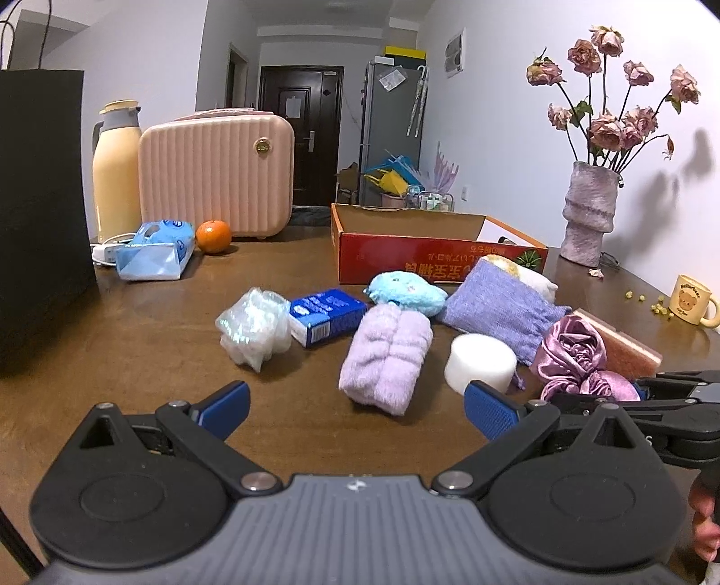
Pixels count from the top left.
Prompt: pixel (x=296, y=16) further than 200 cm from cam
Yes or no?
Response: Yes.

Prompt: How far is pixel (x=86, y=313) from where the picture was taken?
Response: The camera is separated from pixel (x=86, y=313) by 32.6 cm.

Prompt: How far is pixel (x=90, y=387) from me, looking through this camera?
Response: The camera is separated from pixel (x=90, y=387) by 22.2 cm.

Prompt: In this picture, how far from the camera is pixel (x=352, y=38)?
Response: Measured from the camera, pixel (x=352, y=38) is 370.5 cm away.

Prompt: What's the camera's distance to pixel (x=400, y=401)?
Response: The camera is separated from pixel (x=400, y=401) by 22.4 cm.

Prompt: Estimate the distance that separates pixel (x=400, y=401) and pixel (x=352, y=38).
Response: The distance of pixel (x=400, y=401) from pixel (x=352, y=38) is about 513.9 cm.

